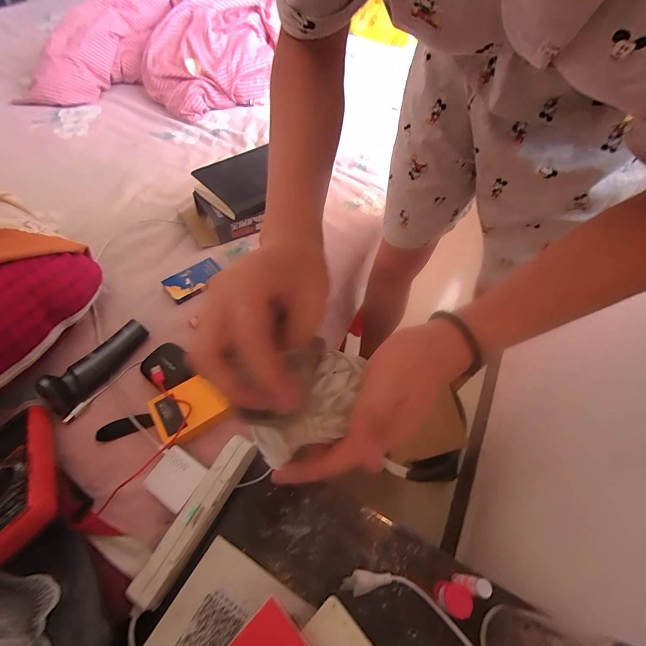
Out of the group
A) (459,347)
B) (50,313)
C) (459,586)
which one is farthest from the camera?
(50,313)

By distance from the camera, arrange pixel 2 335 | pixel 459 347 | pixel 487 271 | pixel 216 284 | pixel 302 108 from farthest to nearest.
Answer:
pixel 487 271 → pixel 2 335 → pixel 302 108 → pixel 459 347 → pixel 216 284

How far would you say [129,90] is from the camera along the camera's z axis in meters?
0.985

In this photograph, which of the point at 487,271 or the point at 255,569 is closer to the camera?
the point at 255,569

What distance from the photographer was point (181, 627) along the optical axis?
354mm

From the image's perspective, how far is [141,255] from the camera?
2.103ft

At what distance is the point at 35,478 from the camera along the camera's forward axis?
1.138ft

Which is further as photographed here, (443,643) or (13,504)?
(443,643)

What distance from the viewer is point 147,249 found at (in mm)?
649

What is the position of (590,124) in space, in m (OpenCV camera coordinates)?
(0.303, -0.224, 0.373)

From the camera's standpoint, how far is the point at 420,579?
400 millimetres

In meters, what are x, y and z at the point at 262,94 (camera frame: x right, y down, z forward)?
(-0.181, -0.679, 0.984)

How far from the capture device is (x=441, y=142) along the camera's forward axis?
1.523ft

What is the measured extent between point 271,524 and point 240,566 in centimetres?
5.3

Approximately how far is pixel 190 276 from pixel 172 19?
2.953 ft

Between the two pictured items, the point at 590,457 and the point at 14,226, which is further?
the point at 590,457

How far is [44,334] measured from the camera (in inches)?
18.23

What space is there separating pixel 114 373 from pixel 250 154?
51.0 centimetres

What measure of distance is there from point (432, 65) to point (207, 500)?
0.607 metres

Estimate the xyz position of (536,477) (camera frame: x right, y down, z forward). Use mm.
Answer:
(399, 287, 616)

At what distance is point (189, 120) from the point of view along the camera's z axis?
0.927 meters

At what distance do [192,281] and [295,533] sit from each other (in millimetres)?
431

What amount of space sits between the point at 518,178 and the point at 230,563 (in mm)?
601
